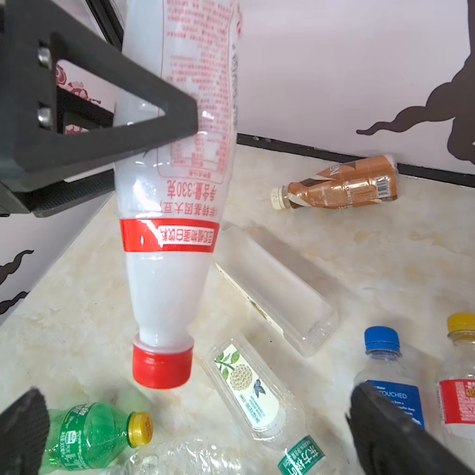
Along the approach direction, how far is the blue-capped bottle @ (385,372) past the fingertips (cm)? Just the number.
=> 13.3
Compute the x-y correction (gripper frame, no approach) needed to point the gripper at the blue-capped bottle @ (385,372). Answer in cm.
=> right by 17.3; down by 15.3
